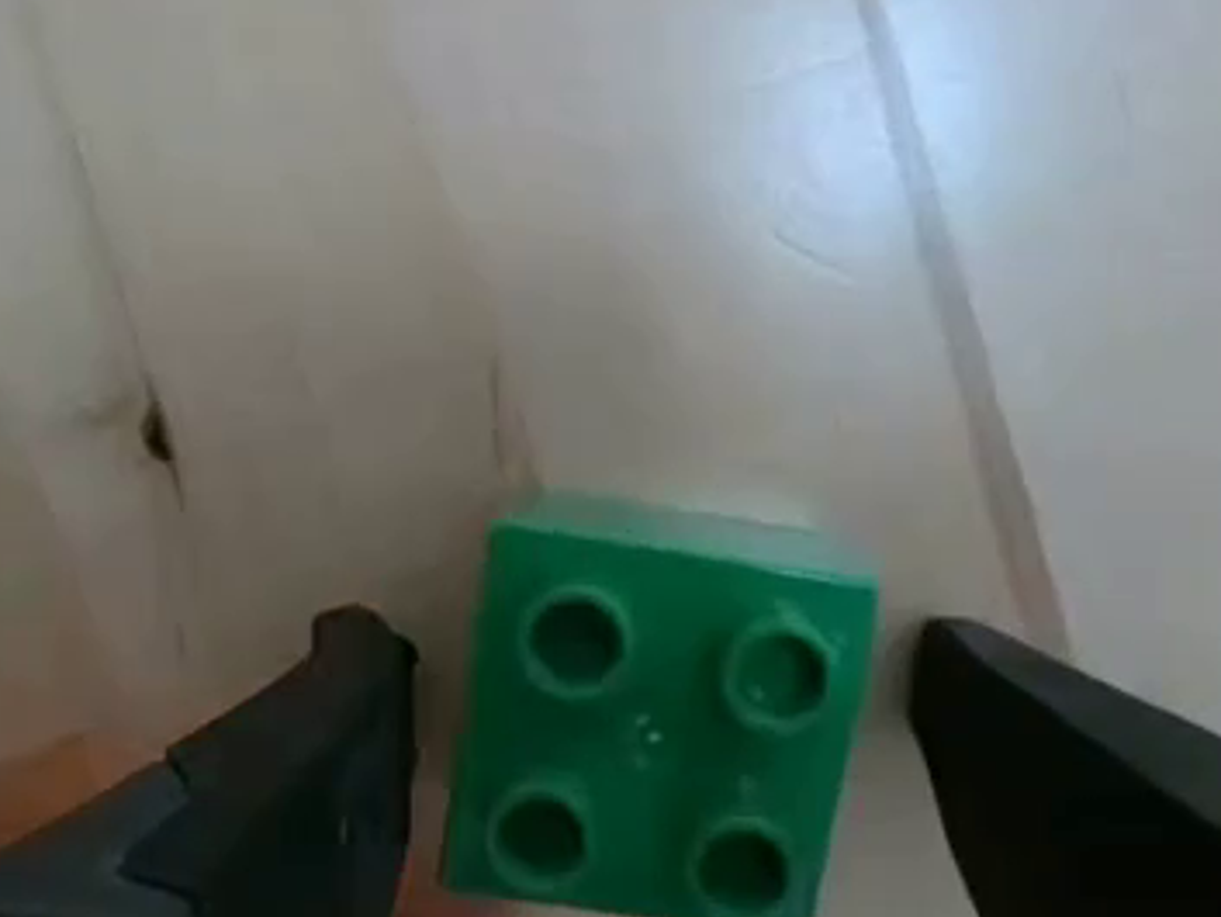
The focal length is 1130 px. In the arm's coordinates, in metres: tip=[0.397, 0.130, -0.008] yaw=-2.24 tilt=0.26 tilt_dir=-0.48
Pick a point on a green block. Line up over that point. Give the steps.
Green block: pixel (672, 624)
Going straight down, the gripper lands at: (681, 672)
Error right in the picture ≈ -0.002 m
Error up in the picture ≈ 0.010 m
Picture right, in the arm's axes = (cos(yaw), sin(yaw)) = (cos(-2.24), sin(-2.24)) = (-0.620, -0.784)
Picture up, in the arm's axes = (-sin(yaw), cos(yaw)) = (0.784, -0.620)
Move = error right · picture right + error up · picture up = -0.002 · (-0.620, -0.784) + 0.010 · (0.784, -0.620) = (0.009, -0.005) m
Target = tip + move = (0.397, 0.130) + (0.009, -0.005) = (0.406, 0.125) m
Distance to move = √(0.009² + (-0.005)²) = 0.010 m
Already lined up (within 0.02 m)? 0.010 < 0.02, so yes
